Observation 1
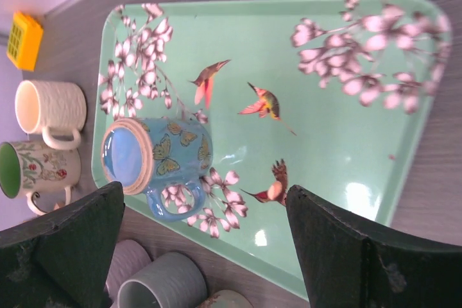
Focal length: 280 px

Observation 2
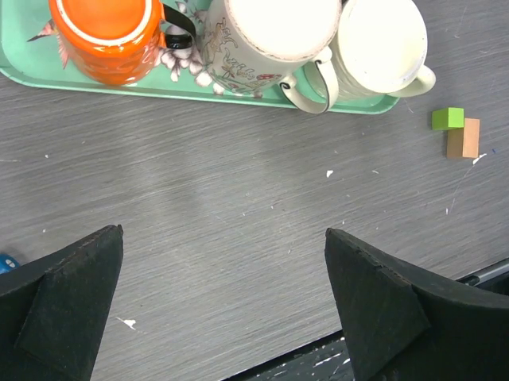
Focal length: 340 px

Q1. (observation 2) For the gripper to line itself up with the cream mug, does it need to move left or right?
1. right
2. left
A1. 1. right

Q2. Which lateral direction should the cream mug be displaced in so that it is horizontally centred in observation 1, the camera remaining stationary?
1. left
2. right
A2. 2. right

